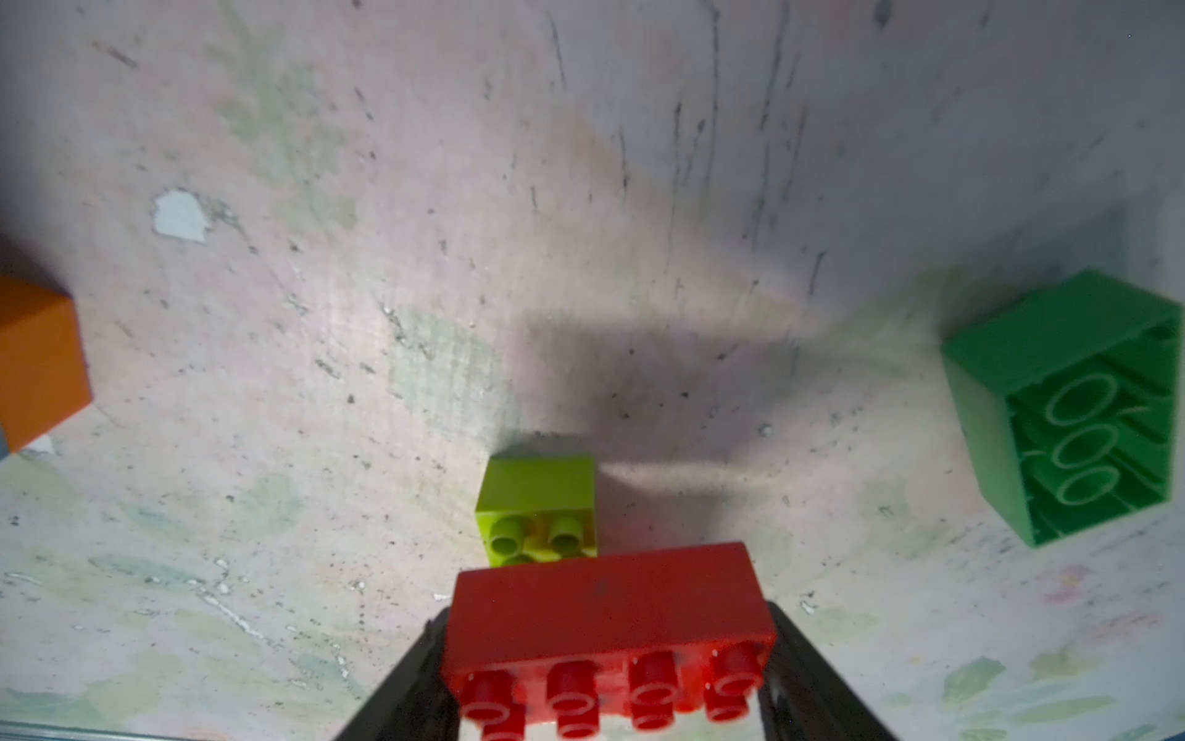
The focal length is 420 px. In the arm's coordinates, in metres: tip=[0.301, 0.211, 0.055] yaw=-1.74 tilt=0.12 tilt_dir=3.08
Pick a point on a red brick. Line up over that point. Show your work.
Red brick: pixel (609, 615)
Spot straight below the gripper: (601, 620)
Offset right in the image ≈ 0.001 m
Offset up in the image ≈ 0.017 m
Image right, in the arm's axes = (cos(yaw), sin(yaw)) = (cos(-1.74), sin(-1.74)) = (-0.168, -0.986)
Image up, in the arm's axes = (-sin(yaw), cos(yaw)) = (0.986, -0.168)
Move = offset right · image right + offset up · image up = 0.001 · (-0.168, -0.986) + 0.017 · (0.986, -0.168) = (0.017, -0.004) m
Goal = tip + move = (0.301, 0.211) + (0.017, -0.004) = (0.318, 0.207) m
Length of the move = √(0.017² + (-0.004)²) = 0.017 m
Lined up before the move (within 0.02 m)? 0.017 < 0.02, so yes
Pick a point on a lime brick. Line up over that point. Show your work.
Lime brick: pixel (535, 495)
Spot straight below the gripper: (601, 620)
Offset right in the image ≈ -0.018 m
Offset up in the image ≈ 0.008 m
Image right, in the arm's axes = (cos(yaw), sin(yaw)) = (cos(-1.74), sin(-1.74)) = (-0.168, -0.986)
Image up, in the arm's axes = (-sin(yaw), cos(yaw)) = (0.986, -0.168)
Move = offset right · image right + offset up · image up = -0.018 · (-0.168, -0.986) + 0.008 · (0.986, -0.168) = (0.011, 0.016) m
Goal = tip + move = (0.301, 0.211) + (0.011, 0.016) = (0.312, 0.227) m
Length of the move = √(0.011² + 0.016²) = 0.019 m
Lined up before the move (within 0.02 m)? 0.019 < 0.02, so yes
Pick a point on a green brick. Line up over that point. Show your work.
Green brick: pixel (1056, 396)
Spot straight below the gripper: (601, 620)
Offset right in the image ≈ 0.098 m
Offset up in the image ≈ 0.042 m
Image right, in the arm's axes = (cos(yaw), sin(yaw)) = (cos(-1.74), sin(-1.74)) = (-0.168, -0.986)
Image up, in the arm's axes = (-sin(yaw), cos(yaw)) = (0.986, -0.168)
Move = offset right · image right + offset up · image up = 0.098 · (-0.168, -0.986) + 0.042 · (0.986, -0.168) = (0.025, -0.104) m
Goal = tip + move = (0.301, 0.211) + (0.025, -0.104) = (0.326, 0.107) m
Length of the move = √(0.025² + (-0.104)²) = 0.107 m
Lined up before the move (within 0.02 m)? 0.107 ≥ 0.02, so no
